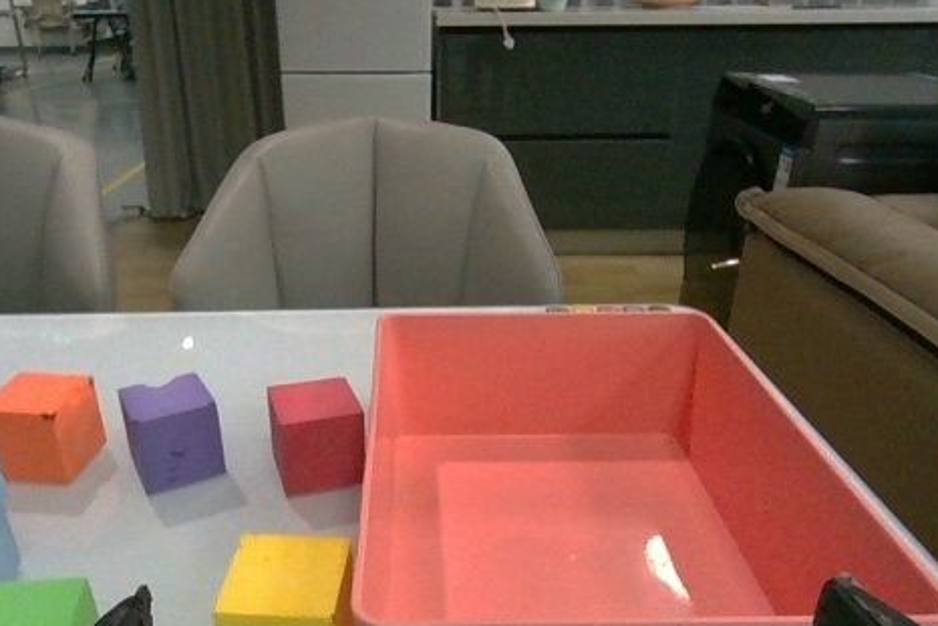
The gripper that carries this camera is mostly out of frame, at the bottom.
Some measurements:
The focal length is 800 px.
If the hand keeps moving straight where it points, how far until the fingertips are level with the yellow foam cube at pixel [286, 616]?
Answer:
20.8 centimeters
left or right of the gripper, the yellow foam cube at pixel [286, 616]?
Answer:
Left
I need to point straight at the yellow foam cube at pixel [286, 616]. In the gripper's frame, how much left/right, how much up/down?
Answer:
Left: 5.6 centimeters; down: 19.9 centimeters
